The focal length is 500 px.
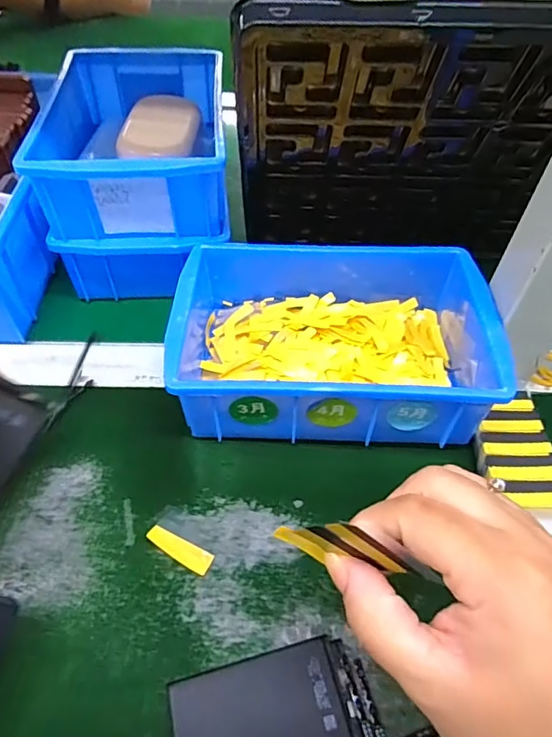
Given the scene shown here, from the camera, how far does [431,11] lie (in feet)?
0.71

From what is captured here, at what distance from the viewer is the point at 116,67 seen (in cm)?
43.3

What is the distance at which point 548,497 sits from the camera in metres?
0.29

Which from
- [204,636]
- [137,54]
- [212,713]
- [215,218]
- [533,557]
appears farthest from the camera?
[137,54]

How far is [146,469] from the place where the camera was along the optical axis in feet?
1.03

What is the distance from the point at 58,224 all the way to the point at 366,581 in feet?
0.99

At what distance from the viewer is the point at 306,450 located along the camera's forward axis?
1.041 feet

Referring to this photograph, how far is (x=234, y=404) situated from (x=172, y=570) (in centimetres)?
9.7

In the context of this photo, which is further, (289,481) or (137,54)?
(137,54)

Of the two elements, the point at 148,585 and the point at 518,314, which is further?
the point at 518,314

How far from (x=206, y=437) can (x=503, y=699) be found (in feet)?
0.70

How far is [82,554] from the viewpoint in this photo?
0.28 metres

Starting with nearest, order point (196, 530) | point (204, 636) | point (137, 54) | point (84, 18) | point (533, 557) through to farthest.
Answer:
point (533, 557) → point (204, 636) → point (196, 530) → point (137, 54) → point (84, 18)

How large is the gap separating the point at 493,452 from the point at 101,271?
30.7cm

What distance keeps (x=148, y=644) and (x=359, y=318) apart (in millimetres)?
246

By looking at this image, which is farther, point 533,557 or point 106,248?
point 106,248

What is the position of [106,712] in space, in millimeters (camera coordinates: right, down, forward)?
(-79, 161, 233)

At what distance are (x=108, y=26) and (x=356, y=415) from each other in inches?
34.27

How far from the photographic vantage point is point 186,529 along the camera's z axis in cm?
28.8

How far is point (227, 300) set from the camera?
0.39 metres

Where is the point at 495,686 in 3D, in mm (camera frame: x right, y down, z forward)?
(65, 94, 147)

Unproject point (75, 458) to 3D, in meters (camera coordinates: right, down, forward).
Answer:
(-0.127, 0.057, 0.315)

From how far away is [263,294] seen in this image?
378 millimetres
